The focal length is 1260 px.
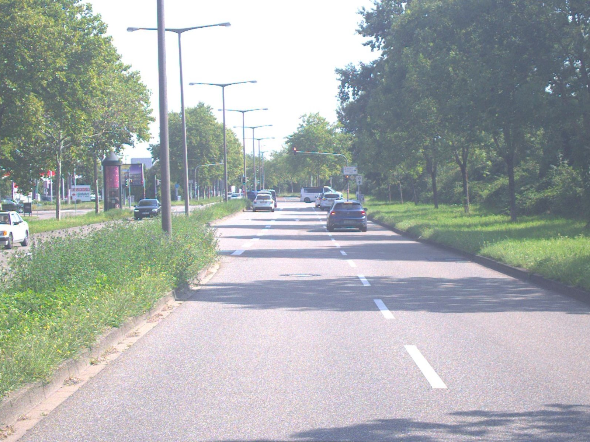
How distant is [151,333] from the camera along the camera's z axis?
553 inches

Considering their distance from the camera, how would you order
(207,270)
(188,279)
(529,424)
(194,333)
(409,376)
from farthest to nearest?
1. (207,270)
2. (188,279)
3. (194,333)
4. (409,376)
5. (529,424)

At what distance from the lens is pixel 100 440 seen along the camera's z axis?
790cm

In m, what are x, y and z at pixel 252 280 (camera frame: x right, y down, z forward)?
(-0.77, 1.07, 22.74)

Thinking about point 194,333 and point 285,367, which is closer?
point 285,367

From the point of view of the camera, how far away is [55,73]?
59.5 m

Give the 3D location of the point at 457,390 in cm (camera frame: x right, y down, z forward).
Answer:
(129, 134, 1006)

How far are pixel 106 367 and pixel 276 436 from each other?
353 cm

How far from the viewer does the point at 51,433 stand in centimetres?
816

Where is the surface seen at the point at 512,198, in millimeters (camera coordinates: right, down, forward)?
(10946, -1129, 63597)

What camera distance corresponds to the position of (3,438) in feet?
25.0

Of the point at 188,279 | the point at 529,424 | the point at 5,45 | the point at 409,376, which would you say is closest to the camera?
the point at 529,424

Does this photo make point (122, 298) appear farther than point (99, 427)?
Yes

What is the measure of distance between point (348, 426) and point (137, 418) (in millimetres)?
1443

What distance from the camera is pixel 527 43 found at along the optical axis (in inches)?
1367

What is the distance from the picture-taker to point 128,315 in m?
13.5

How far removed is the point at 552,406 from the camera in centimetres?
930

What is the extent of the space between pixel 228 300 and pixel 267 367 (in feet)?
23.7

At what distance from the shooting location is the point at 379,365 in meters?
11.5

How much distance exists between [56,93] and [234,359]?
50.2m

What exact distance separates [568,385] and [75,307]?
5351 mm

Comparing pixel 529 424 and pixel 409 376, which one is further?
pixel 409 376

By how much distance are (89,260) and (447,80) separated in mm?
36518
